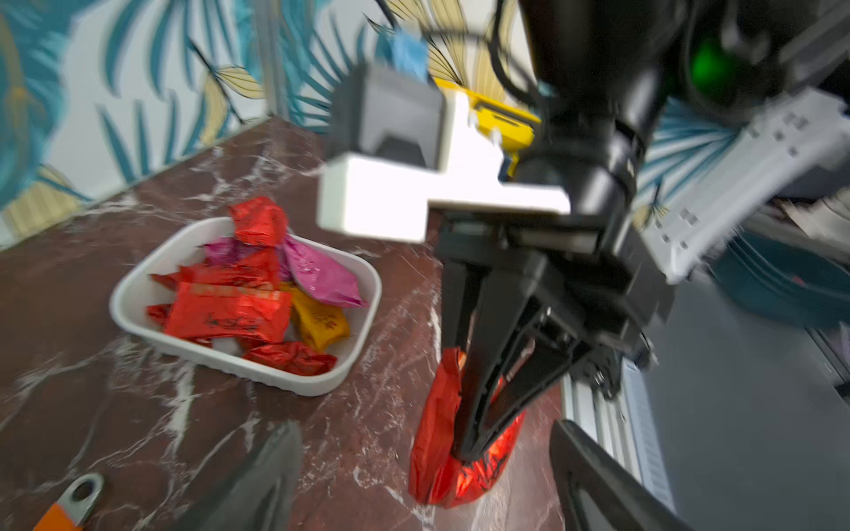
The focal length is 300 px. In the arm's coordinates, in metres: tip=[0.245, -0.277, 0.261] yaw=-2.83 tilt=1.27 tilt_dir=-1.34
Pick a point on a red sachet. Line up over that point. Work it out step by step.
Red sachet: pixel (446, 483)
Where the gripper would land: (401, 468)
Gap right in the picture: about 0.018 m
Gap up in the picture: about -0.005 m
Picture right, in the arm's axes = (cos(yaw), sin(yaw)) = (cos(-2.83), sin(-2.83)) = (-0.952, -0.307)
Picture up, in the arm's axes = (-sin(yaw), cos(yaw)) = (0.307, -0.952)
Move = gap right * picture right + gap up * picture up = 0.018 * (-0.952, -0.307) + (-0.005) * (0.307, -0.952) = (-0.019, -0.001) m
Goal = tip + move = (0.245, -0.277) + (-0.019, -0.001) = (0.226, -0.278) m
Length of the move = sqrt((-0.019)^2 + (-0.001)^2) = 0.019 m
Lined up before the move (within 0.02 m)? 0.019 < 0.02, so yes
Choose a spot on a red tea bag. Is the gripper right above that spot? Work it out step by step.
Red tea bag: pixel (210, 310)
Where the gripper would land: (401, 468)
Gap right in the picture: about -0.178 m
Gap up in the picture: about 0.152 m
Picture right, in the arm's axes = (cos(yaw), sin(yaw)) = (cos(-2.83), sin(-2.83)) = (-0.952, -0.307)
Picture up, in the arm's axes = (-sin(yaw), cos(yaw)) = (0.307, -0.952)
Move = gap right * picture right + gap up * picture up = -0.178 * (-0.952, -0.307) + 0.152 * (0.307, -0.952) = (0.216, -0.090) m
Goal = tip + move = (0.245, -0.277) + (0.216, -0.090) = (0.461, -0.367) m
Length of the move = sqrt(0.216^2 + (-0.090)^2) = 0.234 m
Lined up (within 0.02 m)? 0.234 >= 0.02, so no
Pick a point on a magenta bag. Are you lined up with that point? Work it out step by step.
Magenta bag: pixel (326, 281)
Where the gripper would land: (401, 468)
Gap right in the picture: about -0.077 m
Gap up in the picture: about 0.210 m
Picture right, in the arm's axes = (cos(yaw), sin(yaw)) = (cos(-2.83), sin(-2.83)) = (-0.952, -0.307)
Picture up, in the arm's axes = (-sin(yaw), cos(yaw)) = (0.307, -0.952)
Move = gap right * picture right + gap up * picture up = -0.077 * (-0.952, -0.307) + 0.210 * (0.307, -0.952) = (0.138, -0.176) m
Goal = tip + move = (0.245, -0.277) + (0.138, -0.176) = (0.383, -0.453) m
Length of the move = sqrt(0.138^2 + (-0.176)^2) = 0.224 m
Lined up (within 0.02 m)? 0.224 >= 0.02, so no
